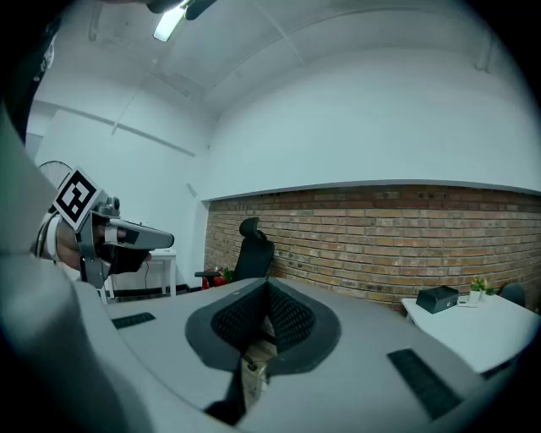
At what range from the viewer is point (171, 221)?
152.1 centimetres

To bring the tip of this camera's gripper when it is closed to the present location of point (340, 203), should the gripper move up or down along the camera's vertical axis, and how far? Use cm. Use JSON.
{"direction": "up", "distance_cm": 13.6}

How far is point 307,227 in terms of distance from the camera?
37.98 inches

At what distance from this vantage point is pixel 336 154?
2.503 ft

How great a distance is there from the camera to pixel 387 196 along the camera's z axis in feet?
2.152

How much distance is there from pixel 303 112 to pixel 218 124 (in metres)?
1.924

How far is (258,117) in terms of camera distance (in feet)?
4.536

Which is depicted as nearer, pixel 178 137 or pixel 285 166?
pixel 285 166

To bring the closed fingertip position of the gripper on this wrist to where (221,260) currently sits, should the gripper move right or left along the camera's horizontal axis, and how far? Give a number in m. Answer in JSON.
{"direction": "left", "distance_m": 0.586}

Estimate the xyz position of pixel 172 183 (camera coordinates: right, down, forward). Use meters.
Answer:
(-1.371, -0.458, 1.564)

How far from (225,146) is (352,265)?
2.025 meters

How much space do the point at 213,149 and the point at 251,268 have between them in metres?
1.991

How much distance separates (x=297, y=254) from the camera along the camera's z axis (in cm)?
96.8

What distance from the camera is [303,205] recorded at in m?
1.016

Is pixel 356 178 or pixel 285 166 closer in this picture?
pixel 356 178

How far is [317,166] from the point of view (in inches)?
33.02

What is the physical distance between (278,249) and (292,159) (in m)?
0.753

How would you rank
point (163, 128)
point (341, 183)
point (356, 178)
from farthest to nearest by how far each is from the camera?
point (163, 128)
point (341, 183)
point (356, 178)

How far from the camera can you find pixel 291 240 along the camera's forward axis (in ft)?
3.356

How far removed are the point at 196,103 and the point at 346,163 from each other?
9.164 ft

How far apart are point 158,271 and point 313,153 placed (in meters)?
2.243

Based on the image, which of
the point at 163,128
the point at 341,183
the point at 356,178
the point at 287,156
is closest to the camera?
the point at 356,178

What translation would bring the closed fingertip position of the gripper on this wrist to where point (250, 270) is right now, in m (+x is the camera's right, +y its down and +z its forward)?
(-0.138, 0.391, 0.876)

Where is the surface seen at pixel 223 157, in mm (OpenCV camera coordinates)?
(-627, -799, 1648)

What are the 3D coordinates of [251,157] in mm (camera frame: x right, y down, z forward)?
(-181, -604, 1278)

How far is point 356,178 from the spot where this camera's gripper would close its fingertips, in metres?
0.828

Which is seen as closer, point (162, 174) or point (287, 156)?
point (287, 156)
